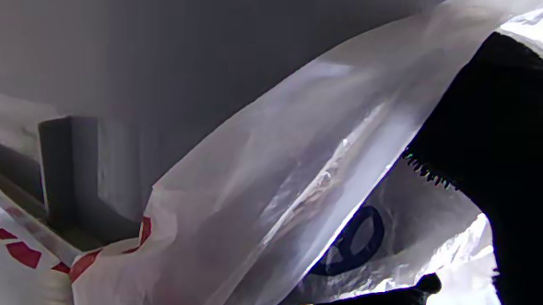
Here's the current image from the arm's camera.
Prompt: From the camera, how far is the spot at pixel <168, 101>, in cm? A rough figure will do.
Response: 8 cm.

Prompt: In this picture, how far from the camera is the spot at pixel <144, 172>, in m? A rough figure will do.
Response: 0.08 m.

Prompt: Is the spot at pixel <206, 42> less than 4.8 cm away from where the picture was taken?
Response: No.

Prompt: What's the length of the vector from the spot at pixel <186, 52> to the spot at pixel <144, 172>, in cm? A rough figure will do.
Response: 2 cm.

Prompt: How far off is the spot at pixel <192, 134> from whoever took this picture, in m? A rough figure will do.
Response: 0.08 m.

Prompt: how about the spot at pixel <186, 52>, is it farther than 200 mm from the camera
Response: No.

